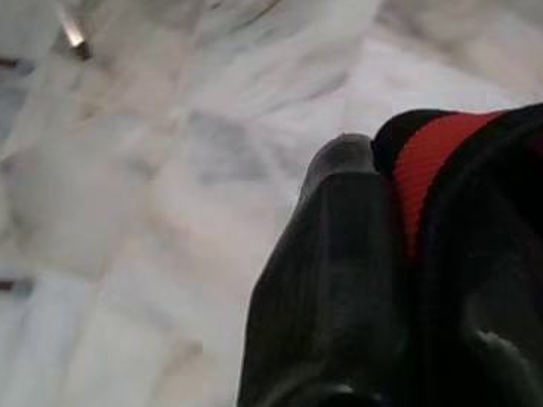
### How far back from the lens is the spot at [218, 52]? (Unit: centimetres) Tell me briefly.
The spot at [218, 52] is at a depth of 107.0 centimetres.

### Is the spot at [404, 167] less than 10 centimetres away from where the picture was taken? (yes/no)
yes

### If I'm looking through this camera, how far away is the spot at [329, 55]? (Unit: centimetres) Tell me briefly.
Measured from the camera, the spot at [329, 55] is 100.7 centimetres away.

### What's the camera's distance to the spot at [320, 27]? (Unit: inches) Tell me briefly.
Seen from the camera, the spot at [320, 27] lies at a depth of 40.8 inches.

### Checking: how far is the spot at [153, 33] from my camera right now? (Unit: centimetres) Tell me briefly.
The spot at [153, 33] lies at roughly 113.2 centimetres from the camera.

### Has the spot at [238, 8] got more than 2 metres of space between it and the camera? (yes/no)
no

